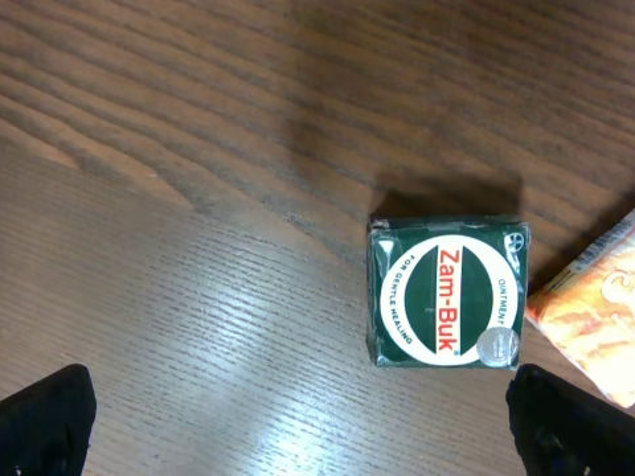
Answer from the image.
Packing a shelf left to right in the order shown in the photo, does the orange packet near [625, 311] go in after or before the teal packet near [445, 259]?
after
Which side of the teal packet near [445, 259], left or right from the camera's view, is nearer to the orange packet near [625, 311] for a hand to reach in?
right
